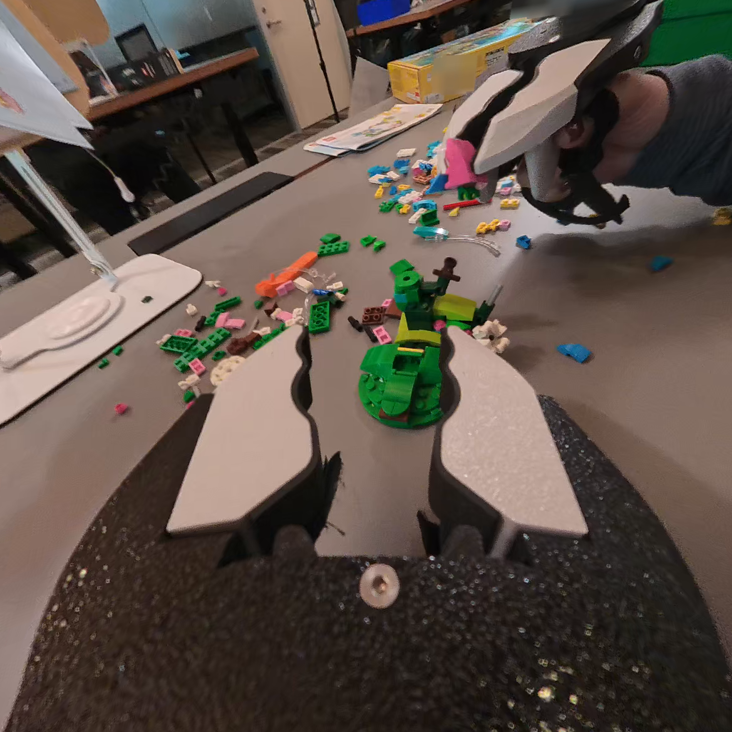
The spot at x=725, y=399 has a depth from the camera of 15.3 centimeters.
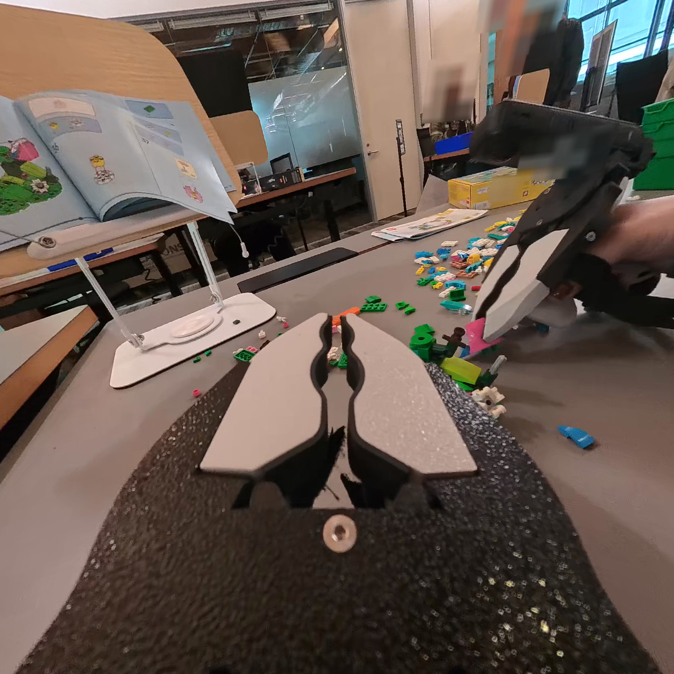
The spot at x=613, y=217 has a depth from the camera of 19.9 centimeters.
